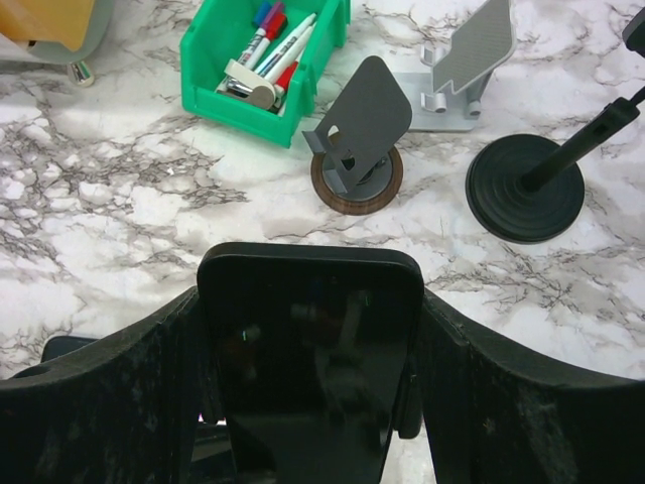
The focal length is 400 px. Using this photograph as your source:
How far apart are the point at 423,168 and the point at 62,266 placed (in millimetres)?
385

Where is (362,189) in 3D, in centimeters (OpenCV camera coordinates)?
(3.6, -5.5, 39.4)

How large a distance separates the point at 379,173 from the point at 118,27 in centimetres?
35.4

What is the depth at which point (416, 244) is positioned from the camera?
392mm

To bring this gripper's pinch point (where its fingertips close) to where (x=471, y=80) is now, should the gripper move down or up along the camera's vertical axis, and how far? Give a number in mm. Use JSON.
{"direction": "up", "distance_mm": 158}

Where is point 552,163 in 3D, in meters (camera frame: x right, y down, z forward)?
(0.191, -0.068, 0.330)

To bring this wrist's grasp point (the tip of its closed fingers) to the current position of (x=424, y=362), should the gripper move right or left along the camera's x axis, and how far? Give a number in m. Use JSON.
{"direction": "right", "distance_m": 0.037}

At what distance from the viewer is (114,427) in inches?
3.05

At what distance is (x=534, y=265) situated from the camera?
15.07 inches

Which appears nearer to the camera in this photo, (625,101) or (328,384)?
(328,384)

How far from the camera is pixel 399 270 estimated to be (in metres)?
0.118

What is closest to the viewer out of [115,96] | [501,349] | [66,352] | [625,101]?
[501,349]

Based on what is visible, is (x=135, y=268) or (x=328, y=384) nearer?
(x=328, y=384)

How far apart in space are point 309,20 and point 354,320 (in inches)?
16.25

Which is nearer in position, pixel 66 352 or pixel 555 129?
pixel 66 352

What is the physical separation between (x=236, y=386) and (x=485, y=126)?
1.252ft

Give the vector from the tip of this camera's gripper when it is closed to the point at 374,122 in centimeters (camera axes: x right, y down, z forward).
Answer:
(4.4, -11.4, 15.7)

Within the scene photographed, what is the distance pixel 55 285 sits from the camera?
398 mm

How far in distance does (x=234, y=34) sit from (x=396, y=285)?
39.8 cm

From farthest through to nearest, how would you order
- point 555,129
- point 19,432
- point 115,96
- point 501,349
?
point 115,96 > point 555,129 > point 501,349 > point 19,432

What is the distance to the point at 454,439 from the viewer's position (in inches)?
3.76

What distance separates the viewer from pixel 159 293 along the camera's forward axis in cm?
39.2

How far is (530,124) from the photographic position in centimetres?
41.3

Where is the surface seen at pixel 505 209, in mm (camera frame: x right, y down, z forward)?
(173, -34, 379)

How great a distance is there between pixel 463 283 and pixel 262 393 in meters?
0.286

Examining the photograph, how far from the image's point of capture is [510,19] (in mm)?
299

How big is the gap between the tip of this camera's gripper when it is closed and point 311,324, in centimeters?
2.2
